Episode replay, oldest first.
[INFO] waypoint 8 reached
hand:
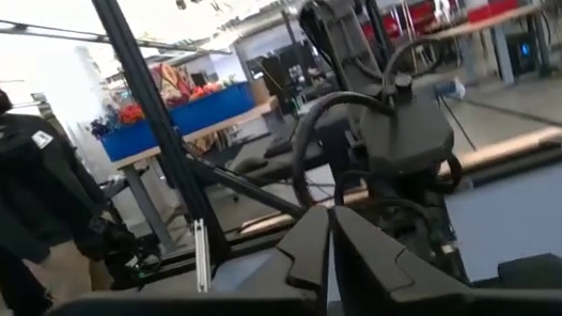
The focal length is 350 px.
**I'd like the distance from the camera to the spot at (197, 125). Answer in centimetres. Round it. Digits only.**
226

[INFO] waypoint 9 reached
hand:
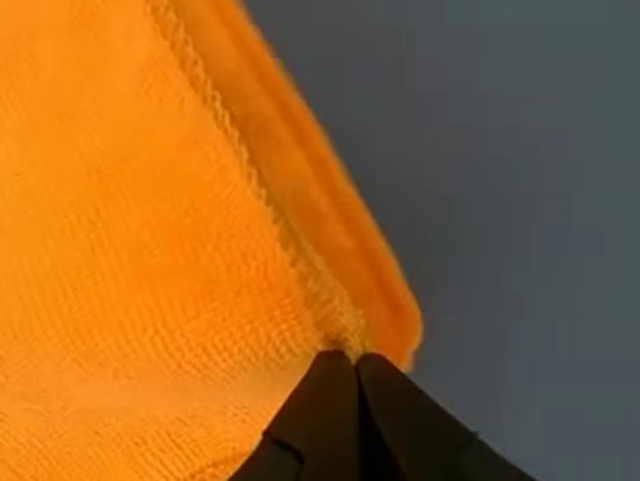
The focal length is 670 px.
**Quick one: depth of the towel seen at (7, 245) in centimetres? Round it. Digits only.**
16

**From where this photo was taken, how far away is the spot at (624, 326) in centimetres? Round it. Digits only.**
15

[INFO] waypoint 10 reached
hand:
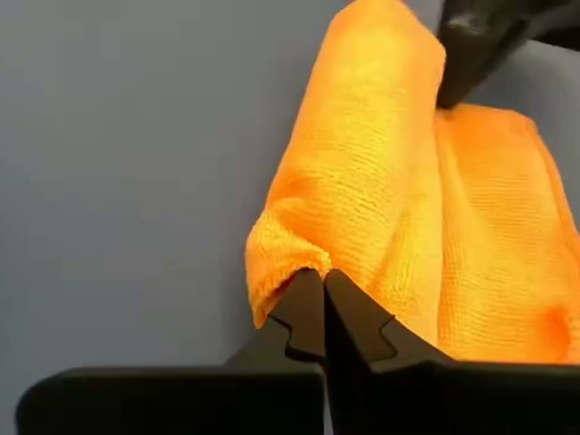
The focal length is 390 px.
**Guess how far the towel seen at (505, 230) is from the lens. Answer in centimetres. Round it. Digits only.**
18

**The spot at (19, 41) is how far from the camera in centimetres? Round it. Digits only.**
23

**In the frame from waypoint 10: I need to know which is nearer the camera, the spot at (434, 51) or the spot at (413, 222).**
spot at (413, 222)

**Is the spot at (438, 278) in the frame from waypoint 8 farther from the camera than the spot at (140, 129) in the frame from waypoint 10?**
nope

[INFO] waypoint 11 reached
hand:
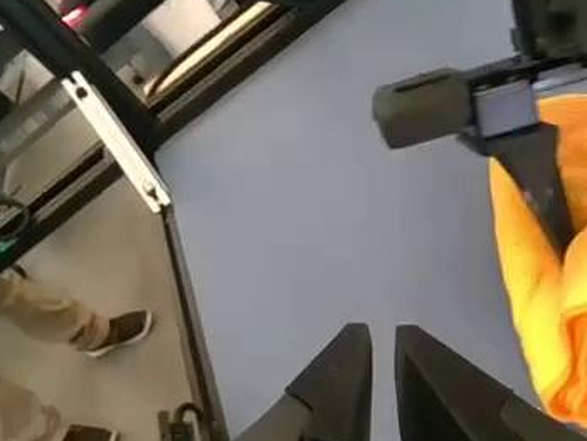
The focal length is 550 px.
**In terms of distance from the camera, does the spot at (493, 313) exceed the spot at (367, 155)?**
nope

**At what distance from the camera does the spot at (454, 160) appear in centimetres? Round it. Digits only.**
36

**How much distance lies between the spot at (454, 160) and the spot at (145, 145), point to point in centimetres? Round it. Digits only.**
36

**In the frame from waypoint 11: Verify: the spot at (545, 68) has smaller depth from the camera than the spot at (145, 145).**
yep

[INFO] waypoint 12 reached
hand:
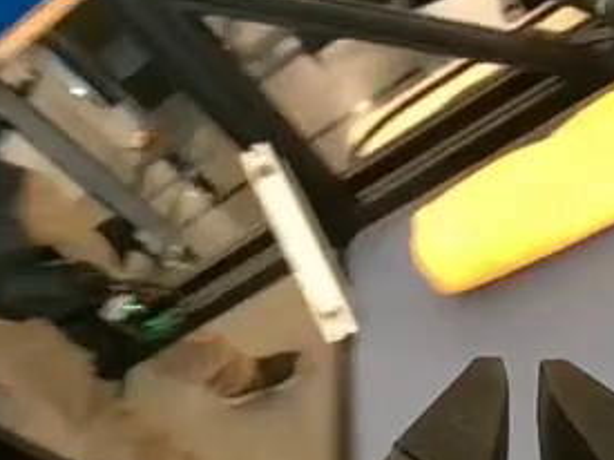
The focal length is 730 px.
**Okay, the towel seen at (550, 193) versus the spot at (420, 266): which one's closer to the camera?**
towel seen at (550, 193)

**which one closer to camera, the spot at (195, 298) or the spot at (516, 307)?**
spot at (516, 307)

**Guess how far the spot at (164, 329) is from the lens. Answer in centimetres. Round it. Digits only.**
68

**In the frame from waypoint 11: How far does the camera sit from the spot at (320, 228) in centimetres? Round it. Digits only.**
40

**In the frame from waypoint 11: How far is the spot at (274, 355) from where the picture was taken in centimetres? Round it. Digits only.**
35

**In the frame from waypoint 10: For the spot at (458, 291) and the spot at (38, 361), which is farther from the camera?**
spot at (458, 291)

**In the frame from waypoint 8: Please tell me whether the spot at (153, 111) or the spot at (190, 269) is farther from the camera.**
spot at (190, 269)

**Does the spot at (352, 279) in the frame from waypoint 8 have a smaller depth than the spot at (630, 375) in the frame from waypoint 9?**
yep

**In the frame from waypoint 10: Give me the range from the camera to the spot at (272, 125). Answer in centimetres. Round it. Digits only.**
22

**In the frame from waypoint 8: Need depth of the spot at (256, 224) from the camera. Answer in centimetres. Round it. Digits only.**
81

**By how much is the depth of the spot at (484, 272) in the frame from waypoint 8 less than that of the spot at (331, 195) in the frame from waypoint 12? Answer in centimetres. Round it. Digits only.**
12

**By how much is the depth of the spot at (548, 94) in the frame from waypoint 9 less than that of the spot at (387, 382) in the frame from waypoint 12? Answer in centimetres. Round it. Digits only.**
31

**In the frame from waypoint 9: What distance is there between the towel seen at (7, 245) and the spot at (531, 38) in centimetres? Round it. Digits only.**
13

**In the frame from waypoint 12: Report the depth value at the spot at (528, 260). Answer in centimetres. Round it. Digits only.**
44

